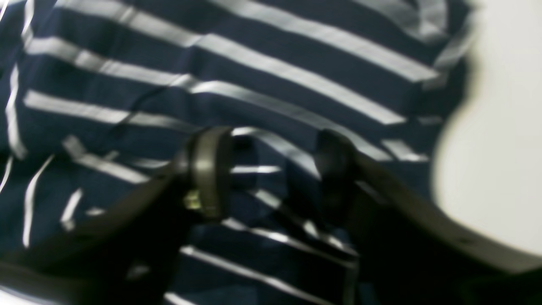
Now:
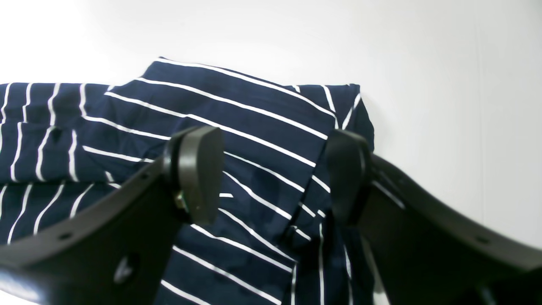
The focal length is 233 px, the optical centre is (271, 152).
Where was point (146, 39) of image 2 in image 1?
out of view
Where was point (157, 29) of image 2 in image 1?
out of view
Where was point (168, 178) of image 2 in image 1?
on the gripper
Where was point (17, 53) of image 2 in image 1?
out of view
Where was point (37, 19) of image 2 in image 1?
out of view
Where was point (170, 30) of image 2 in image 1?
out of view
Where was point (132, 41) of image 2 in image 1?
out of view
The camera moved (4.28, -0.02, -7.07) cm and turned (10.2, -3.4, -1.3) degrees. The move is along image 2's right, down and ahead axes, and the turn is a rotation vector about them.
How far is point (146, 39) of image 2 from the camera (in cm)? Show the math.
Match in image 1: out of view, so can't triangulate
Depth ≈ 24.3 cm
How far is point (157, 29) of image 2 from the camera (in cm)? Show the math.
Match in image 1: out of view, so can't triangulate
Depth ≈ 24.5 cm
